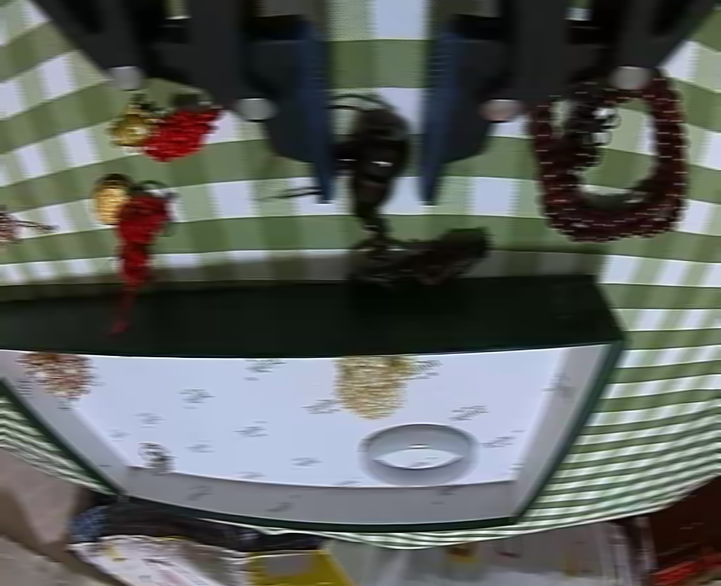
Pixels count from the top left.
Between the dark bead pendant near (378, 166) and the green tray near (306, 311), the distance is 2.4in.
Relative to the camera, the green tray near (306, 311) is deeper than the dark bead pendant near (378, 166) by 1.5in.
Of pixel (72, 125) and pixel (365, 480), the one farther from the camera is pixel (365, 480).
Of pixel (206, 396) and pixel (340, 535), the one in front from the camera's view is pixel (206, 396).
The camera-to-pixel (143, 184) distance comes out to 5.3in.
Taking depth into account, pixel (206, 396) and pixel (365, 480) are 5.3in apart.
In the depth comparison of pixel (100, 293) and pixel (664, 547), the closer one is pixel (100, 293).
